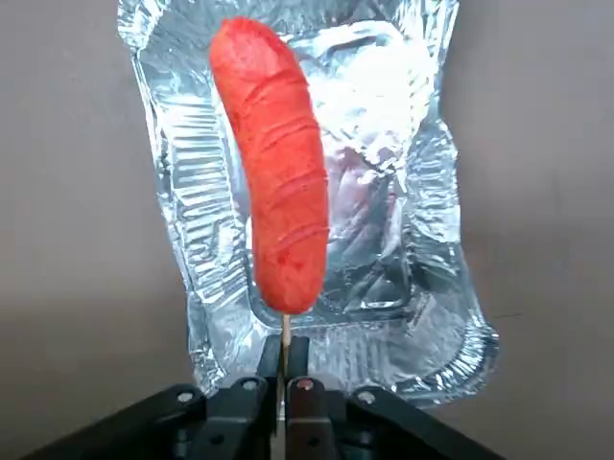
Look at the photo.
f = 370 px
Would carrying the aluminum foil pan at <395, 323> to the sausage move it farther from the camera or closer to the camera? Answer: closer
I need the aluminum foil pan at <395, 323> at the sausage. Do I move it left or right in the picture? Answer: left
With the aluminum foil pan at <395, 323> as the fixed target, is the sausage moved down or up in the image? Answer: down
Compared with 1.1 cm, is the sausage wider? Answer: Yep
